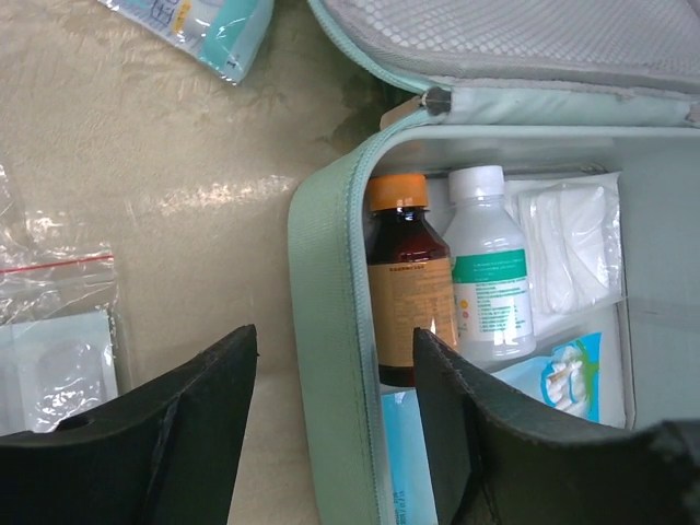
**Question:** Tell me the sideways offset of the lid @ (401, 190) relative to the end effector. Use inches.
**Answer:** About 1.2 in right.

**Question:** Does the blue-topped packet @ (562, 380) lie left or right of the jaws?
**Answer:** Going by the photo, right.

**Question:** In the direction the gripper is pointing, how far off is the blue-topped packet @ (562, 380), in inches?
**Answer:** Looks like 1.7 in.

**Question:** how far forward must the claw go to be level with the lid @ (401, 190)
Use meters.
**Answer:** Around 0.079 m to go.

